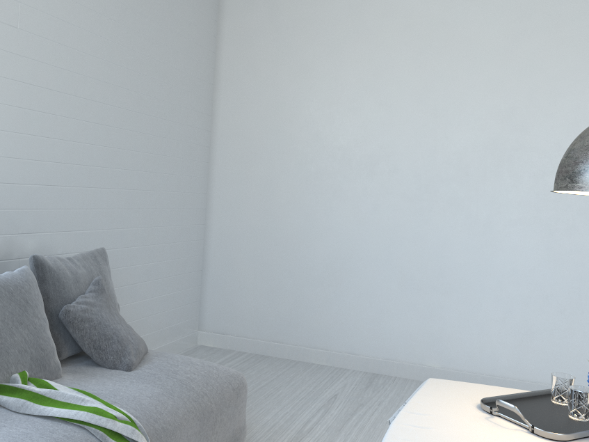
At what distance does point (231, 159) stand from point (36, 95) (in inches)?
91.8

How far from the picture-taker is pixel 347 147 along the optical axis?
5.46 m

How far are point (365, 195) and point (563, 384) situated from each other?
3047 millimetres

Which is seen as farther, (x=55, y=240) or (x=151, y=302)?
(x=151, y=302)

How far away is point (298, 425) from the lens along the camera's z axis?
13.3ft

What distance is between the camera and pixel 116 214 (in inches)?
180

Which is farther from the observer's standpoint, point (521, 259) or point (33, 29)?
point (521, 259)

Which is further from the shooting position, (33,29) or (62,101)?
(62,101)

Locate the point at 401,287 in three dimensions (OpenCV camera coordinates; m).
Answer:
(0.93, 0.58, 5.33)

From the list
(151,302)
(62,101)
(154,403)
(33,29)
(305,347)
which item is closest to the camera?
(154,403)

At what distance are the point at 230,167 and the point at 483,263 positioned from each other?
96.1 inches

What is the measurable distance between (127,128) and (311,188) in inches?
68.7

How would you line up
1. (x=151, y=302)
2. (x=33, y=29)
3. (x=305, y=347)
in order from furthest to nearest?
(x=305, y=347) → (x=151, y=302) → (x=33, y=29)

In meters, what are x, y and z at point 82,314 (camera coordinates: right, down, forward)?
(-1.13, 0.49, 3.27)

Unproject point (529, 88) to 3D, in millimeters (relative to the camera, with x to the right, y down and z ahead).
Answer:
(1888, -1067, 4965)

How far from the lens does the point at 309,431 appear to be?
3963 millimetres

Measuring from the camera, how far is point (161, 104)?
5.03m

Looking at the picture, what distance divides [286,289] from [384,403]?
149 cm

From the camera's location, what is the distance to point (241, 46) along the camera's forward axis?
5767mm

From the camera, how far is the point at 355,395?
15.6 feet

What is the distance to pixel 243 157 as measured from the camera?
19.0ft

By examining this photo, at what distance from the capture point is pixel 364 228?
5422mm

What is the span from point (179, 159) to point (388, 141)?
1.82 m
